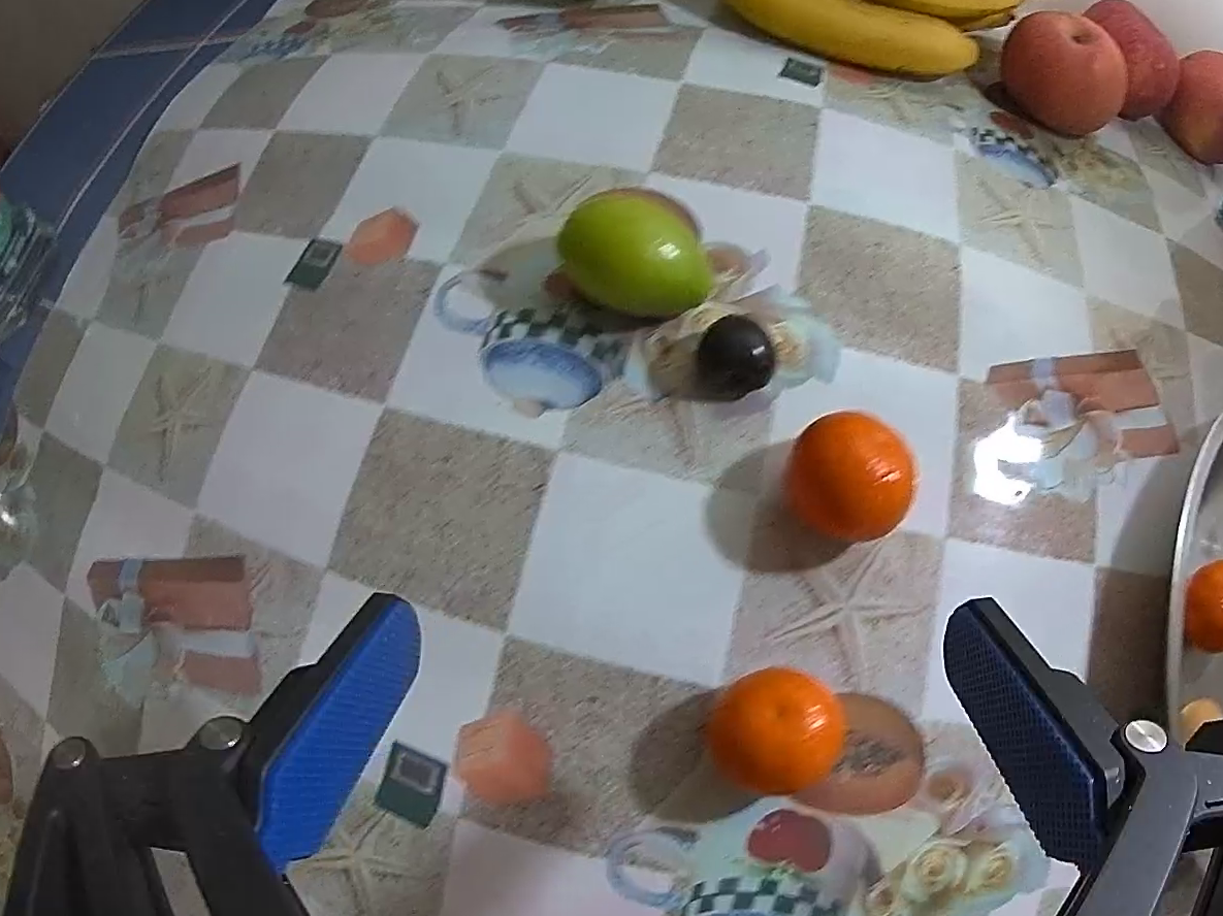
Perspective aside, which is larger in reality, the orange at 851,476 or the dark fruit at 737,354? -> the orange
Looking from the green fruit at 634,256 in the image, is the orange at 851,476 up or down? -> down
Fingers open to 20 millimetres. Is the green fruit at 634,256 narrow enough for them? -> no
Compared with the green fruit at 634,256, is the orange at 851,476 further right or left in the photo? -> right
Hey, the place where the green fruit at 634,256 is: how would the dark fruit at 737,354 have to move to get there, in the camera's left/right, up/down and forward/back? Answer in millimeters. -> 33 millimetres to the left, 31 millimetres up, 2 millimetres back
